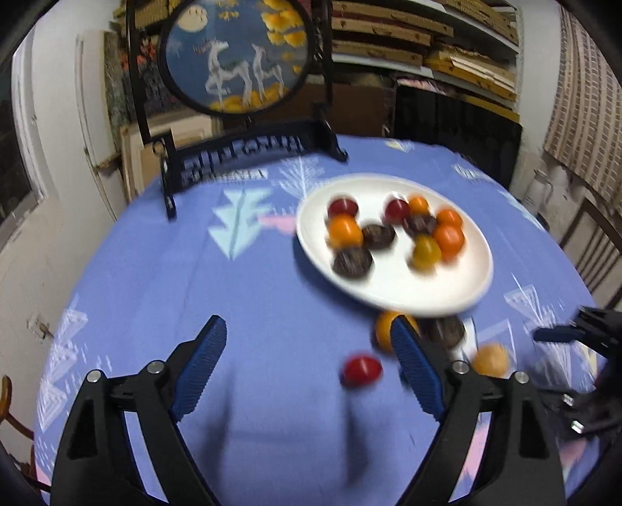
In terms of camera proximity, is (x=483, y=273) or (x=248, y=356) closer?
(x=248, y=356)

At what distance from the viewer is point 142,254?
0.280 m

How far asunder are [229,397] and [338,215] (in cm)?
23.5

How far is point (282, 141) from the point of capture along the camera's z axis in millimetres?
468

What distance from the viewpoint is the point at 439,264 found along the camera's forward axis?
0.262m

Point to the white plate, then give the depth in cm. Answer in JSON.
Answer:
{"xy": [393, 290], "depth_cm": 23.6}

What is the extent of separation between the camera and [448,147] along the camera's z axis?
1053mm

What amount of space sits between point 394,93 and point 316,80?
391 millimetres

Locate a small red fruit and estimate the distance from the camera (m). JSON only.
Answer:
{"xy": [360, 371], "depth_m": 0.160}

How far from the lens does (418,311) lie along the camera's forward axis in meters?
0.184

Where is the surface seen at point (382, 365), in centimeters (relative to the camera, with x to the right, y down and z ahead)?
(6.4, 9.4, 18.3)

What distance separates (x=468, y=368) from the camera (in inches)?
2.54

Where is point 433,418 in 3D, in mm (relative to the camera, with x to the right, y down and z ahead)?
(103, 133, 142)

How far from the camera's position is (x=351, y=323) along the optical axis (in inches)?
8.47

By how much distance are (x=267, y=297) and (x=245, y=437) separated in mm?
136

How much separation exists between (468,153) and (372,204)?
47.17 inches

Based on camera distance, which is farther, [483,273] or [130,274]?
[130,274]

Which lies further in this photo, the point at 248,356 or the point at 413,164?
the point at 413,164

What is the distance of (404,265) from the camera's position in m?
0.263
